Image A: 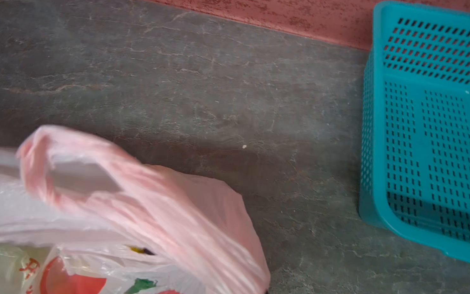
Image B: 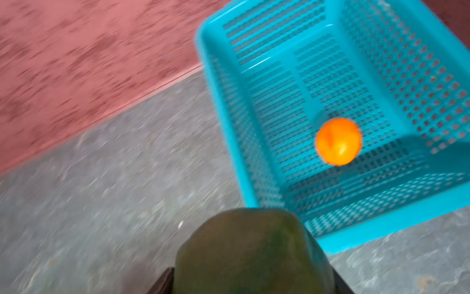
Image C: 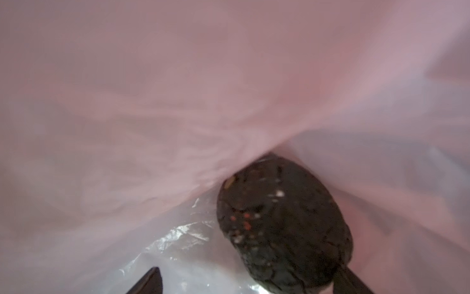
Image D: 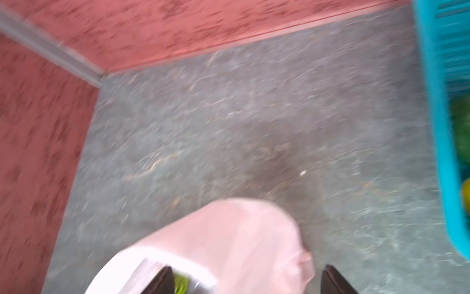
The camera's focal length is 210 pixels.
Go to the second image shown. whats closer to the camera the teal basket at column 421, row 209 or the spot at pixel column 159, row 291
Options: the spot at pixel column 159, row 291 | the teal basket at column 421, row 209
the spot at pixel column 159, row 291
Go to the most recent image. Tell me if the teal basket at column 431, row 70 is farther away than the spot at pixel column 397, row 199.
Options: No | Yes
No
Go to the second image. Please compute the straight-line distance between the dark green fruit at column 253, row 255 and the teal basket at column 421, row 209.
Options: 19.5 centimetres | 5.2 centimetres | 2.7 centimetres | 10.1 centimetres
19.5 centimetres
